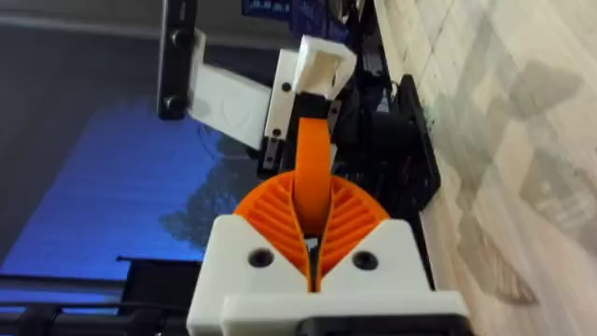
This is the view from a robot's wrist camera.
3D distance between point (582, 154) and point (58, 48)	3.2 meters
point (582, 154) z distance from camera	0.2 meters
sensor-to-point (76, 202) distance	2.0 meters
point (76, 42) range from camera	2.6 meters
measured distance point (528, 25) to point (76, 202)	2.3 meters
